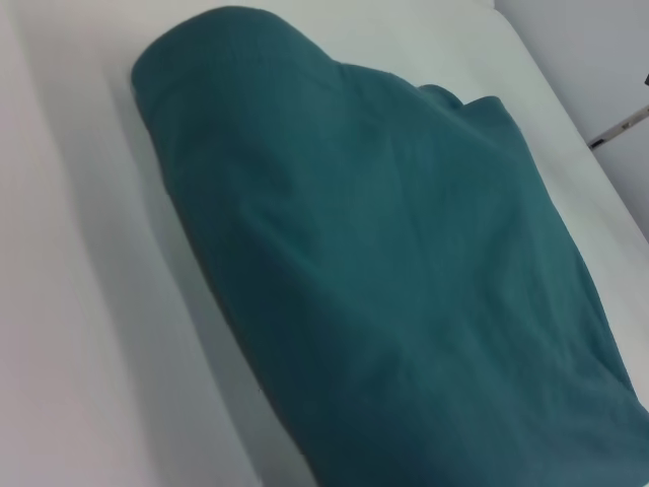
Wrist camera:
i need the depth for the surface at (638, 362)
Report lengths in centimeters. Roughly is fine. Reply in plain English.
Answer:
The surface at (638, 362) is at a depth of 47 cm.
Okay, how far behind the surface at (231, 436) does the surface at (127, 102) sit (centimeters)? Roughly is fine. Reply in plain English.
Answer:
The surface at (127, 102) is farther from the camera than the surface at (231, 436) by 4 cm.
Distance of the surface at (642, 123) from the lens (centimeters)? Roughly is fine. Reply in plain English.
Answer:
The depth of the surface at (642, 123) is 67 cm.
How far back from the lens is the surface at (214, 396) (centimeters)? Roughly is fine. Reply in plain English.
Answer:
The surface at (214, 396) has a depth from the camera of 20 cm.
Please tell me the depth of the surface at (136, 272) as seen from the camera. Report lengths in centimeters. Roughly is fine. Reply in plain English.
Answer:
The camera depth at the surface at (136, 272) is 20 cm.
